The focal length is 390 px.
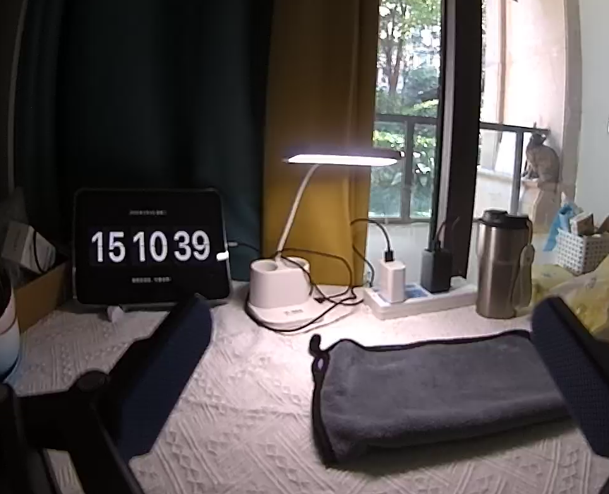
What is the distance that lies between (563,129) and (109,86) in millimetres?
2390

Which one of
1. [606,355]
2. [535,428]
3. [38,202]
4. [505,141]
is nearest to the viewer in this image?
[606,355]

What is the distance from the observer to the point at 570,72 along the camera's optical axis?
5.869 feet

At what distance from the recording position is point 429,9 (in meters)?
0.721

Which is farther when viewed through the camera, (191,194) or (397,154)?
(191,194)

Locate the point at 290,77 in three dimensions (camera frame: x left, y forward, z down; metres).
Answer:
(0.025, 0.526, -0.245)

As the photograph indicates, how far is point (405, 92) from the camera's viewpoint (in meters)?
0.854

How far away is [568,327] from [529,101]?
2.546 m

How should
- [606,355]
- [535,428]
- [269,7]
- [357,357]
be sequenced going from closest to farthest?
[606,355], [535,428], [357,357], [269,7]

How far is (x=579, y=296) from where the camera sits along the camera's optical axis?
445 mm

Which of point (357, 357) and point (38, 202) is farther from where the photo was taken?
point (38, 202)

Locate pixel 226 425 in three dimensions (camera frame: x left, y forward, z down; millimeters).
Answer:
(79, 340, 172)

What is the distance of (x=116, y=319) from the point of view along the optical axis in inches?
20.05

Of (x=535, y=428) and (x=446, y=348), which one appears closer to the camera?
(x=535, y=428)

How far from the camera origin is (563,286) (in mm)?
462

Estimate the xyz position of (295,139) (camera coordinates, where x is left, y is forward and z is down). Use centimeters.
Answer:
(1.5, 55.8, -15.7)

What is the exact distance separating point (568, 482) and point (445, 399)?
0.510 ft

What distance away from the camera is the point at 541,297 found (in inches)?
20.26

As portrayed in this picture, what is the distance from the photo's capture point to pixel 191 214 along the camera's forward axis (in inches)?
23.45

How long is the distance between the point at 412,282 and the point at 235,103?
41.4cm

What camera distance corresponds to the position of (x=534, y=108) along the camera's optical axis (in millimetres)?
2023

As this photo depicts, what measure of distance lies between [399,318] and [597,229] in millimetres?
422

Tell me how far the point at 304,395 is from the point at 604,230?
1.983 ft
